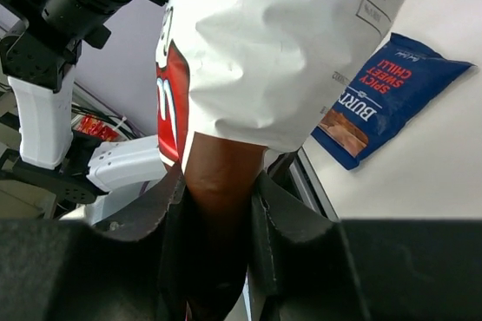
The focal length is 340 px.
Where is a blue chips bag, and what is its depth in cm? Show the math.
Pixel: (405, 75)
Endpoints: (324, 147), (432, 49)
Apparent span = sqrt((432 - 324)**2 + (147 - 49)**2) = 146 px
Physical span ~ 19.5 cm
Depth = focal length * physical span / apparent span = 340 * 19.5 / 146 = 45.4 cm
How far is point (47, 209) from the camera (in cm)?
306.1
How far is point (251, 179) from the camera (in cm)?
10.5
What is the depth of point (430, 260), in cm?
3.1
